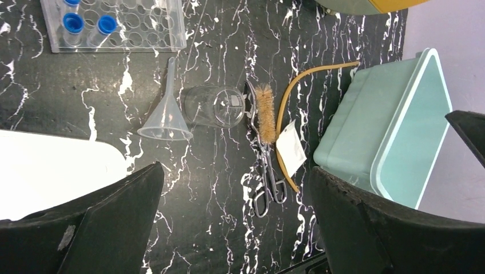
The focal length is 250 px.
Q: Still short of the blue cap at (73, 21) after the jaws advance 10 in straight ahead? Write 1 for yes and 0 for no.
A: 0
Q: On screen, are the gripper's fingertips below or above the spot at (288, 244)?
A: Above.
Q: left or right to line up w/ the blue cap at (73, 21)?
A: Left.
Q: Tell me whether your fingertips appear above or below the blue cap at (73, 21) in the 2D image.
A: Below.
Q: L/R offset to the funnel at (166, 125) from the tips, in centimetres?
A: Left: 8.0 cm.
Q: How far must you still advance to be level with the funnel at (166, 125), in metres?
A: 0.110 m.
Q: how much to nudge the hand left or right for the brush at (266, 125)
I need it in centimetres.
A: Right: 4.7 cm.
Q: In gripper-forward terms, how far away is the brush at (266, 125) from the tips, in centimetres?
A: 18.0 cm.
